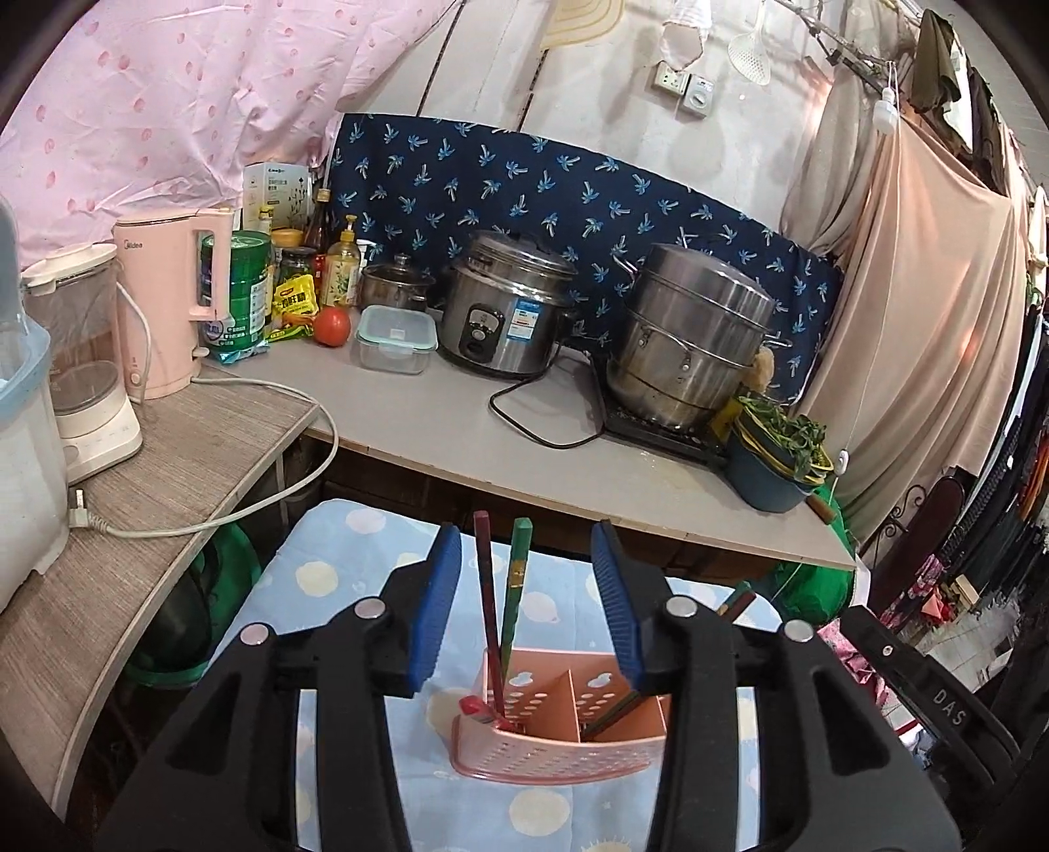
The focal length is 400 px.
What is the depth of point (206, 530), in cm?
28.0
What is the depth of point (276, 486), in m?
0.530
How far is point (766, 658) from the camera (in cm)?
6.1
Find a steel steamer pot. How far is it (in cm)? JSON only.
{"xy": [689, 334], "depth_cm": 64.6}
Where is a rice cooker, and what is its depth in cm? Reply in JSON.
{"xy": [505, 308], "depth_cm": 71.3}
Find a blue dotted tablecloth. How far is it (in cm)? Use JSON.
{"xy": [341, 577], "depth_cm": 37.2}
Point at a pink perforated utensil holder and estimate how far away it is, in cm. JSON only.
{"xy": [571, 728], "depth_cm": 20.8}
